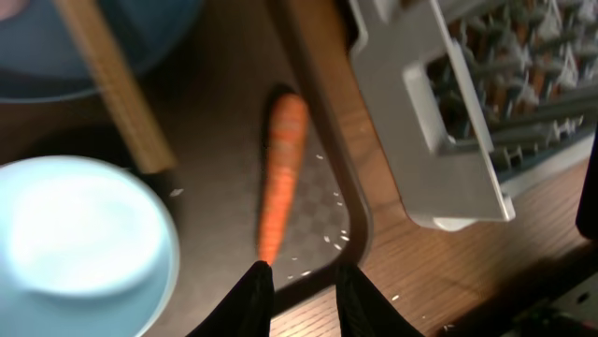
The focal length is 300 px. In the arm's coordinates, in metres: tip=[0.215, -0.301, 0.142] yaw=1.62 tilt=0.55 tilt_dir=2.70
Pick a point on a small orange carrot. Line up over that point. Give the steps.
Small orange carrot: pixel (290, 111)
Where the gripper would land: (248, 216)
Gap right in the picture ≈ 0.026 m
Gap up in the picture ≈ 0.077 m
Picture right, in the arm's axes = (cos(yaw), sin(yaw)) = (cos(1.62), sin(1.62)) = (-0.049, 0.999)
Picture up, in the arm's axes = (-sin(yaw), cos(yaw)) = (-0.999, -0.049)
Move = gap right × picture right + gap up × picture up = 0.026 × (-0.049, 0.999) + 0.077 × (-0.999, -0.049) = (-0.078, 0.022) m
New position = tip + move = (0.215, -0.301) + (-0.078, 0.022) = (0.137, -0.279) m
Distance to move = √((-0.078)² + 0.022²) = 0.081 m
Already lined up (within 0.02 m)? 0.081 ≥ 0.02, so no
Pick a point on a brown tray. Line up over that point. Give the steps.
Brown tray: pixel (217, 83)
Where the gripper would land: (248, 216)
Gap right in the picture ≈ -0.025 m
Gap up in the picture ≈ 0.100 m
Picture right, in the arm's axes = (cos(yaw), sin(yaw)) = (cos(1.62), sin(1.62)) = (-0.049, 0.999)
Picture up, in the arm's axes = (-sin(yaw), cos(yaw)) = (-0.999, -0.049)
Move = gap right × picture right + gap up × picture up = -0.025 × (-0.049, 0.999) + 0.100 × (-0.999, -0.049) = (-0.099, -0.030) m
New position = tip + move = (0.215, -0.301) + (-0.099, -0.030) = (0.116, -0.331) m
Distance to move = √((-0.099)² + (-0.030)²) = 0.103 m
Already lined up (within 0.02 m)? 0.103 ≥ 0.02, so no
